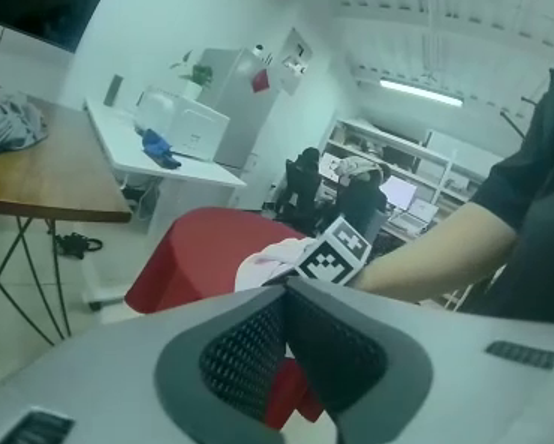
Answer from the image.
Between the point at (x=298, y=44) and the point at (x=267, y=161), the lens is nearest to the point at (x=298, y=44).
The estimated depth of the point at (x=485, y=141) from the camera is 2.6 m.
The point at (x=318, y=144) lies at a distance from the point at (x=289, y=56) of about 1.6 m.
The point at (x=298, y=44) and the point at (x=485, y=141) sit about 3.2 m from each other.
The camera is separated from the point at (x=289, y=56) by 1.8 m.
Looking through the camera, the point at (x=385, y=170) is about 1.9 m away.
